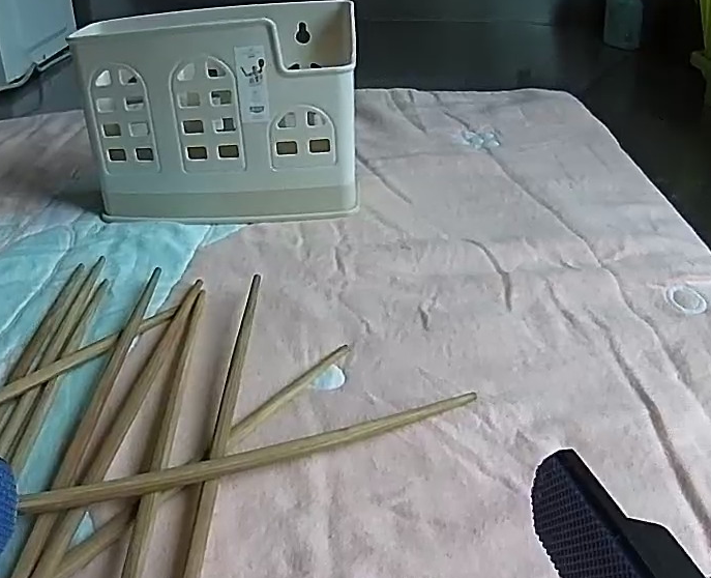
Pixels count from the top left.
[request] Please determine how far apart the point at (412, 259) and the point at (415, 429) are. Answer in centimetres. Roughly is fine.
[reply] Approximately 14 centimeters.
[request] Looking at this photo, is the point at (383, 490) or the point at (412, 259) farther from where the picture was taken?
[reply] The point at (412, 259).
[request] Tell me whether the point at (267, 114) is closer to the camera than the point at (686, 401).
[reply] No.
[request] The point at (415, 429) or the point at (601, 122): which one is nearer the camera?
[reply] The point at (415, 429).
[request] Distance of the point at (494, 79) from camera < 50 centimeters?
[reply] No.
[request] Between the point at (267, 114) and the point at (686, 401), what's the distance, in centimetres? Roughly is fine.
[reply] Approximately 31 centimeters.
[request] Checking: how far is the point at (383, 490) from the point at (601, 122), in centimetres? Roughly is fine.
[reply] Approximately 56 centimeters.
